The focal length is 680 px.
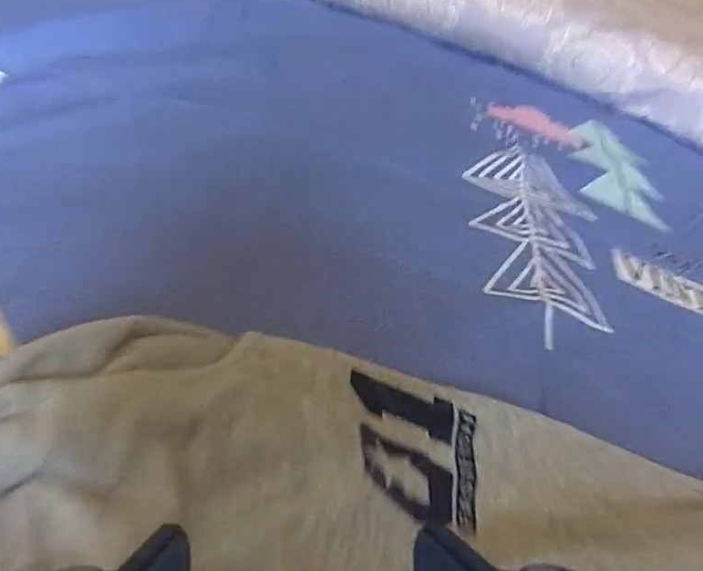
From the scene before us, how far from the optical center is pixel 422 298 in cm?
33.2

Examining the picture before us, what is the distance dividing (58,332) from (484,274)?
0.728ft

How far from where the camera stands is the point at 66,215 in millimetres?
301

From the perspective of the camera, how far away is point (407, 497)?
23.3 cm

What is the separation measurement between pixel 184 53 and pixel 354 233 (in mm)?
205

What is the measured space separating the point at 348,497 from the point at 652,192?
418 millimetres

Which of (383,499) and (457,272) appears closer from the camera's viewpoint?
(383,499)

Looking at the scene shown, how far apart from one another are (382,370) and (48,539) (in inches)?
5.60

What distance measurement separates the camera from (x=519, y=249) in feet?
1.287

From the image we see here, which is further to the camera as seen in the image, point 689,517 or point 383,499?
point 689,517

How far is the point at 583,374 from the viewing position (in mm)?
328

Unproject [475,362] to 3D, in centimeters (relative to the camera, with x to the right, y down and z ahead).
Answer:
(5.8, 3.5, 31.1)

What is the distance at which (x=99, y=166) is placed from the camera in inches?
13.18

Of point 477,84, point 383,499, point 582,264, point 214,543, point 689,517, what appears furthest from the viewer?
point 477,84

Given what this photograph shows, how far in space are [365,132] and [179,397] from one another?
259mm

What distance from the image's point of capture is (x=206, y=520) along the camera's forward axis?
0.666 ft

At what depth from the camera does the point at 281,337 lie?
0.286 m

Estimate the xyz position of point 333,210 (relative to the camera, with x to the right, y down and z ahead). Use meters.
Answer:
(-0.009, -0.040, 0.362)

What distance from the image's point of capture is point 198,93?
1.358ft

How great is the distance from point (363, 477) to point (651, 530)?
132mm

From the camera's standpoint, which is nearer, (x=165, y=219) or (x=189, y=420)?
(x=189, y=420)

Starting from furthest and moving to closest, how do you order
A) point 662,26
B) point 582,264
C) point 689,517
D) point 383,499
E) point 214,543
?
point 662,26 > point 582,264 > point 689,517 > point 383,499 > point 214,543

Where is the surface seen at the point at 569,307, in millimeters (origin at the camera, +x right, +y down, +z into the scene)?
(122, 10, 366)
